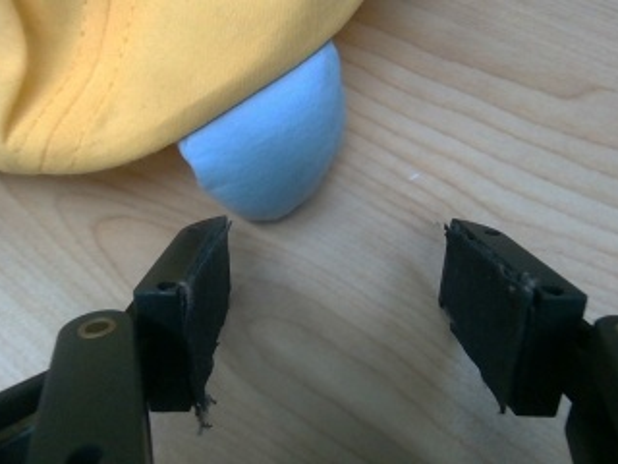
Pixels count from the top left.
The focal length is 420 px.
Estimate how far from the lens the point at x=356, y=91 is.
146 millimetres.
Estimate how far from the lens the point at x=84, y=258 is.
118 millimetres.
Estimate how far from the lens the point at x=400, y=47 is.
154 millimetres.
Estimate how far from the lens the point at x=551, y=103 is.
147 millimetres.
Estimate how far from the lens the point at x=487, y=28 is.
159 millimetres.
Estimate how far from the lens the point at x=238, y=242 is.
123 millimetres.
